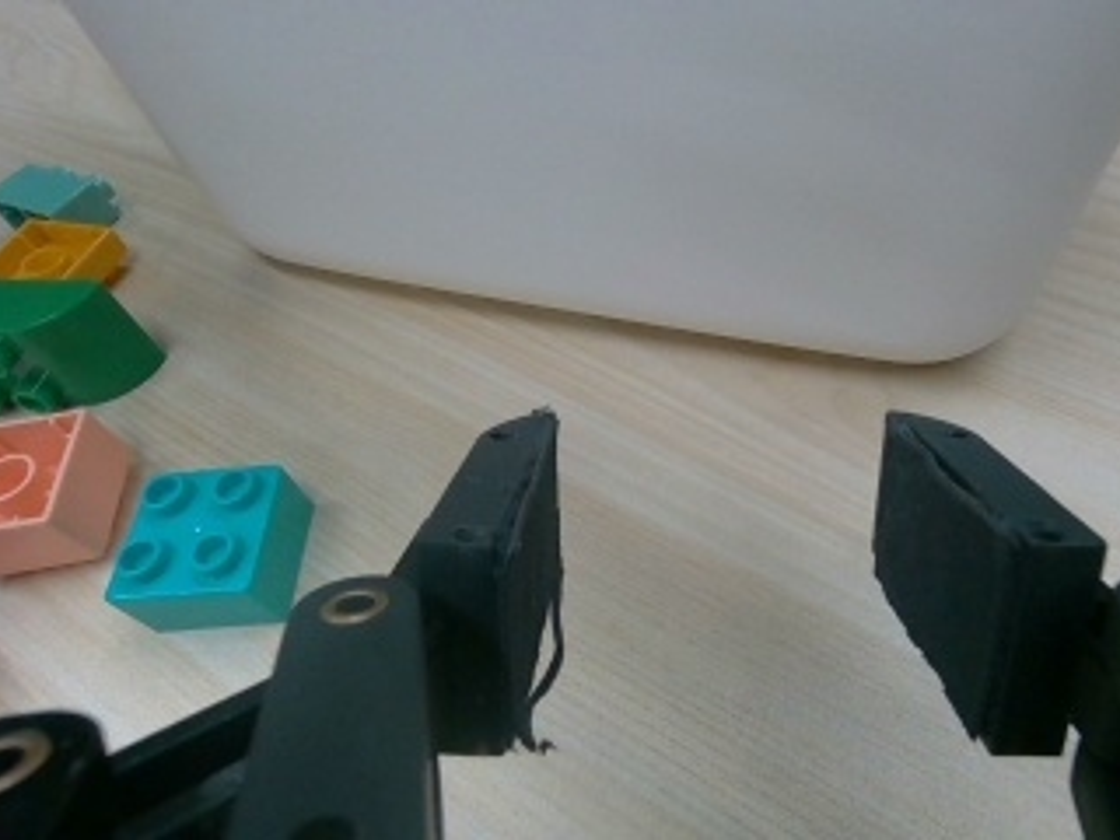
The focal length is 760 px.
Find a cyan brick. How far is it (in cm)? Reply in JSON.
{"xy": [211, 544], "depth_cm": 16.3}
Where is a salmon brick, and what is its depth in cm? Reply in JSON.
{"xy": [15, 495], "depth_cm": 17.2}
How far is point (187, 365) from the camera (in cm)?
22.3
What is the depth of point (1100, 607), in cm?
6.9
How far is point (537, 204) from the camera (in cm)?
17.8
